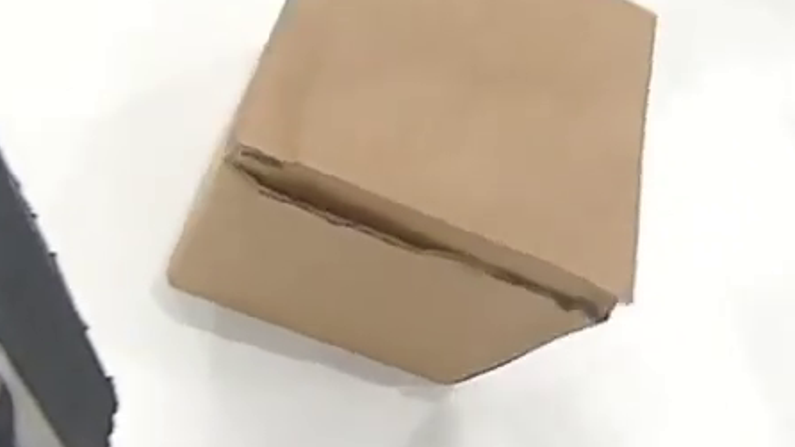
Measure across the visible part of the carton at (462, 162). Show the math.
Physical span ≈ 8.0 cm
Edge pixels: (255, 69), (636, 241)
Span in the image = √((636 - 255)² + (241 - 69)²) = 418 px
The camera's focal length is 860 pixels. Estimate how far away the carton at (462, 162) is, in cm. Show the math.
Distance = focal length × physical span / span in the image = 860 × 8.0 / 418 = 16.5 cm
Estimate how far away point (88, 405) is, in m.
0.095
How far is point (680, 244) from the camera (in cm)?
28.9
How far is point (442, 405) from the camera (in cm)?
23.5
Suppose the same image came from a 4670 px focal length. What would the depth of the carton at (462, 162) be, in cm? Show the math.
Distance = focal length × physical span / span in the image = 4670 × 8.0 / 418 = 89.4 cm
